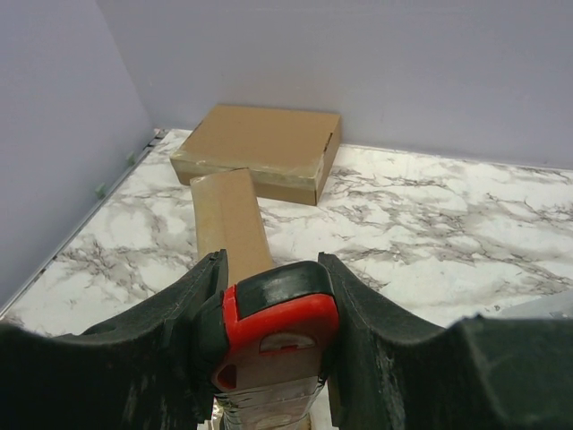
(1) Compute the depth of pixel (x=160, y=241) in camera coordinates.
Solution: Maybe 565 millimetres.
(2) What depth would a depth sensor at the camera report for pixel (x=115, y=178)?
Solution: Around 735 millimetres.
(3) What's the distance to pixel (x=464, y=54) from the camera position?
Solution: 516 millimetres from the camera.
